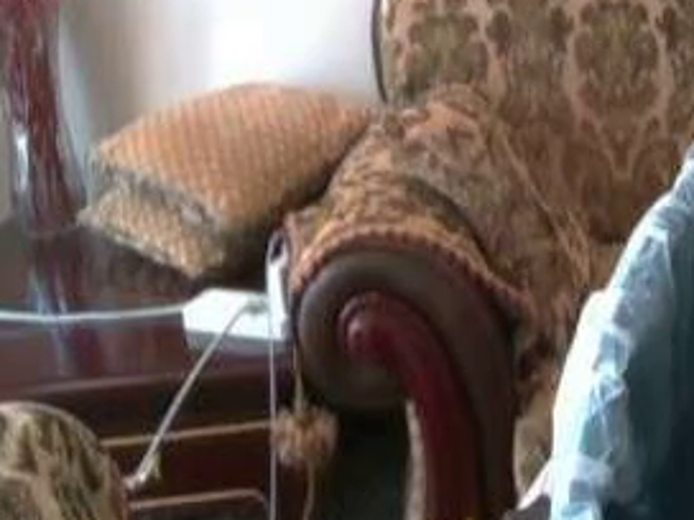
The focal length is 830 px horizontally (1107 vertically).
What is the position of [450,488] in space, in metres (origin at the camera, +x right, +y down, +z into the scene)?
(0.166, 0.271, 1.311)

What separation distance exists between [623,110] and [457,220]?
55.8cm

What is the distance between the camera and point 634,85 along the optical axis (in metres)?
1.693

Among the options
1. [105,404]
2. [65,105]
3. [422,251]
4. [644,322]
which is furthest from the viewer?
[65,105]

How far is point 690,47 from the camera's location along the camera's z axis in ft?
5.516

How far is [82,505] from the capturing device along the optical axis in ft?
2.996

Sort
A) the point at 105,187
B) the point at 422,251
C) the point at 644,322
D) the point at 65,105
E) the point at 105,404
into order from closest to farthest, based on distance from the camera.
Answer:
the point at 644,322, the point at 422,251, the point at 105,404, the point at 105,187, the point at 65,105

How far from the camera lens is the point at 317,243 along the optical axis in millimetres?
1299

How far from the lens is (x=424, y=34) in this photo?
174.8cm

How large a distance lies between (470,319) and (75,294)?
85.0 cm

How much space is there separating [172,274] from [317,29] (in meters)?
0.620

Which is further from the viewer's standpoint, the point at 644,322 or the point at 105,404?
the point at 105,404

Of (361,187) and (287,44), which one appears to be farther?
(287,44)

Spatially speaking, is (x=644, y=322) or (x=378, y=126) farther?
(x=378, y=126)

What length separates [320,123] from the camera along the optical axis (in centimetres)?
177.5

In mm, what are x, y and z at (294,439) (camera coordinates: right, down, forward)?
(-74, 211, 1348)

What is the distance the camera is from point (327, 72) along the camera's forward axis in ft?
6.890

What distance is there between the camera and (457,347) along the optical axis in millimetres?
1270

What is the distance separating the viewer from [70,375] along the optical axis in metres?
1.479

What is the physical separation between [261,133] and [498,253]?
23.24 inches

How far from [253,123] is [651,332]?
61.97 inches

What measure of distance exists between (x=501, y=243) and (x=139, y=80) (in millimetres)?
1144

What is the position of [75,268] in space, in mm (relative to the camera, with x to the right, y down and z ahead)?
(-537, 13, 1842)
